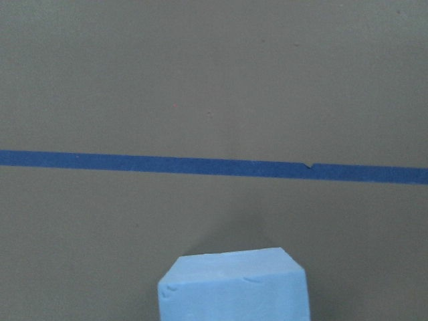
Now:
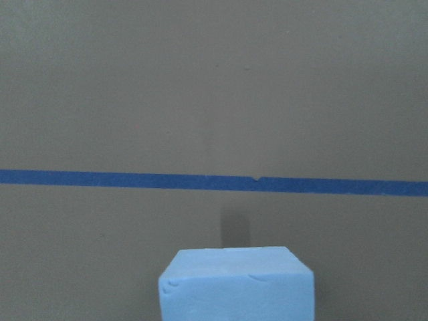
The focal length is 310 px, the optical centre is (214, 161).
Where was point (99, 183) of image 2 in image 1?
[131, 168]
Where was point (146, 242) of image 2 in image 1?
[183, 234]
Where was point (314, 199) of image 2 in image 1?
[372, 189]
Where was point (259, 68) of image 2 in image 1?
[310, 43]
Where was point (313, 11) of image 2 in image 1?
out of view
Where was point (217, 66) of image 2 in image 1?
[263, 40]
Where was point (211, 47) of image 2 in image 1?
[257, 20]
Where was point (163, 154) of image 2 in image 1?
[203, 137]
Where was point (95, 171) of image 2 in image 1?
[127, 154]
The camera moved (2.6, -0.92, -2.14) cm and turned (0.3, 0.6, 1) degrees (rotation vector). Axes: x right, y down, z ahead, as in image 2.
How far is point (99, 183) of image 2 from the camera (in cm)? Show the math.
Match in image 1: (131, 168)
Lens distortion: small
Corrected for the turn = (131, 168) rotated by (-0.3, -0.6, -1) degrees = (128, 171)
Disparity in x = 128 − 99 = 29 px
Pixels from centre = 128 − 214 = -86 px
Depth = (focal length × move right − pixels from centre × move ahead) / disparity = (310 × 2.6 − (-86) × (-2.14)) / 29 = (806 − 184.04) / 29 = 621.96 / 29 = 21.4 cm
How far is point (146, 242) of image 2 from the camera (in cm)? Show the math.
Match in image 1: (183, 234)
Lens distortion: small
Corrected for the turn = (183, 234) rotated by (-0.3, -0.6, -1) degrees = (181, 236)
Disparity in x = 181 − 146 = 35 px
Pixels from centre = 181 − 214 = -33 px
Depth = (focal length × move right − pixels from centre × move ahead) / disparity = (310 × 2.6 − (-33) × (-2.14)) / 35 = (806 − 70.62) / 35 = 735.38 / 35 = 21.0 cm
